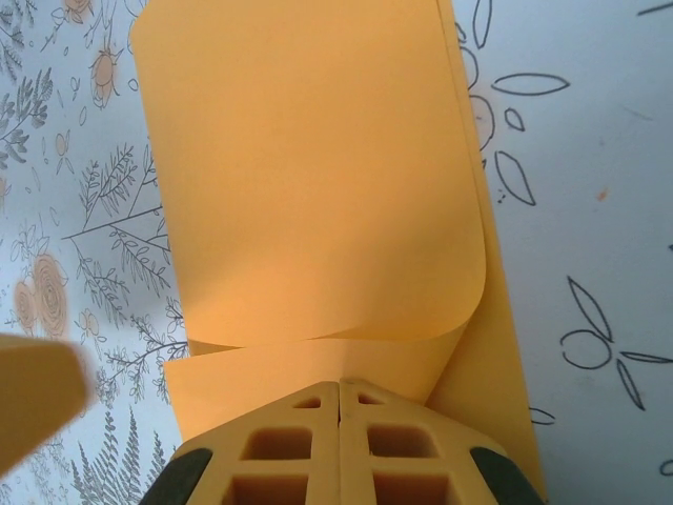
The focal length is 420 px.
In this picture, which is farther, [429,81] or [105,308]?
[105,308]

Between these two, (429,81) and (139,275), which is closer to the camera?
(429,81)

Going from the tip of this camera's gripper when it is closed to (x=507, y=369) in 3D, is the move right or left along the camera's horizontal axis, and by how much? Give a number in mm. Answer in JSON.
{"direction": "right", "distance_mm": 29}

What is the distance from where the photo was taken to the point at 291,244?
98mm

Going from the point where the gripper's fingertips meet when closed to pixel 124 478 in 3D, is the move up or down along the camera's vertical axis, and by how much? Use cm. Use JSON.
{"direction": "down", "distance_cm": 6.2}

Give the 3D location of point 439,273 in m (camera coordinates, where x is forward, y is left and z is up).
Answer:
(0.077, -0.019, -0.004)

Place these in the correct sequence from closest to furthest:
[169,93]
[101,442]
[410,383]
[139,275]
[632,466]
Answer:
[632,466], [410,383], [169,93], [139,275], [101,442]

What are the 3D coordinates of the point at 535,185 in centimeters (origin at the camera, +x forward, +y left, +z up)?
(6.6, -3.2, 1.1)

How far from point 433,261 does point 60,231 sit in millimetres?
179

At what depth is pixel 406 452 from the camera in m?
0.074

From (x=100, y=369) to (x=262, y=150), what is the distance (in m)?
0.136

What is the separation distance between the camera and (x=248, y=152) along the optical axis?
0.341 feet

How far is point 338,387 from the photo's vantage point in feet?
0.283

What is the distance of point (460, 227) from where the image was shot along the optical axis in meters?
0.074

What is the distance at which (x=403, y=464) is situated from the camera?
0.198 feet

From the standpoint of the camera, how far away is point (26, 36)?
0.598ft

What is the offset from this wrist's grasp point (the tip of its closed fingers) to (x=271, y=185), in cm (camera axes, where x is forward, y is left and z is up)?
(0.7, 1.6, 5.0)

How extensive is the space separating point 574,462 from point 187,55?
0.129 m

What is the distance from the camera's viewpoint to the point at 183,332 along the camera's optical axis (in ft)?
0.438

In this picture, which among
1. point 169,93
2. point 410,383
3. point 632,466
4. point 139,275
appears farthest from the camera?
point 139,275

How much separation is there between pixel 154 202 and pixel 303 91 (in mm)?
71

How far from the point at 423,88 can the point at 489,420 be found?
61mm

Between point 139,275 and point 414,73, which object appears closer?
point 414,73

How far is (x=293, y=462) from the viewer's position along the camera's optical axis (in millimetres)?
61

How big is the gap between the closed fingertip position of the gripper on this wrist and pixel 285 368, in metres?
0.018

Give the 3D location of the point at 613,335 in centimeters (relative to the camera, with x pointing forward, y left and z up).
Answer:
(6.2, -4.2, -1.3)

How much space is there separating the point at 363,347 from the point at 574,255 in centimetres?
4.5
